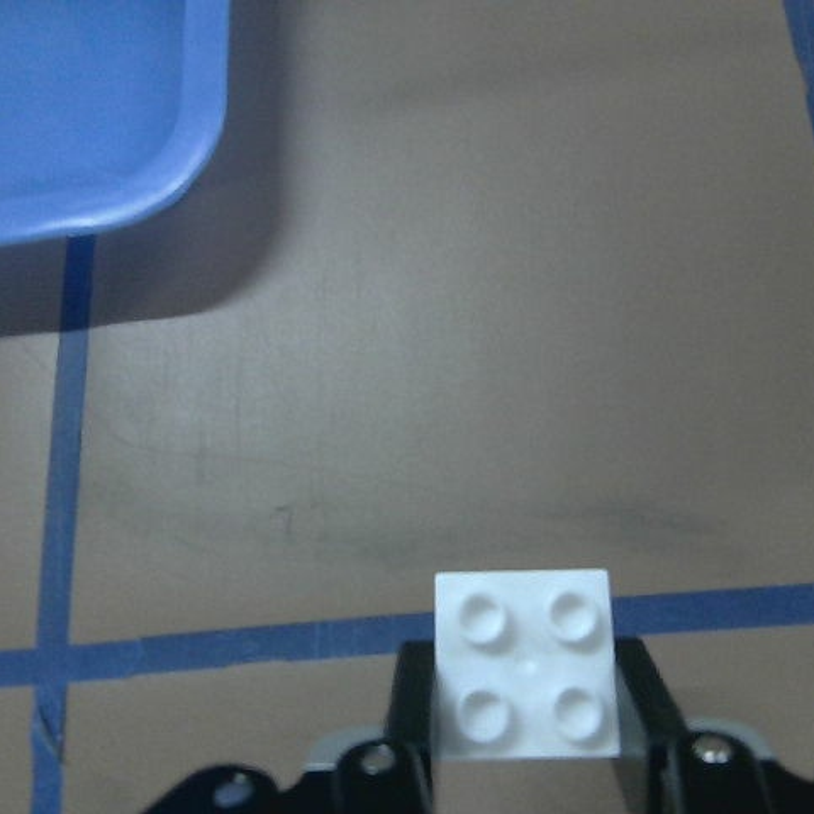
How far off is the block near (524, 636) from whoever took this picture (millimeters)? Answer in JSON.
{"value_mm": 139}

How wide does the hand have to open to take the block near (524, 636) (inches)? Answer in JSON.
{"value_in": 1.2}

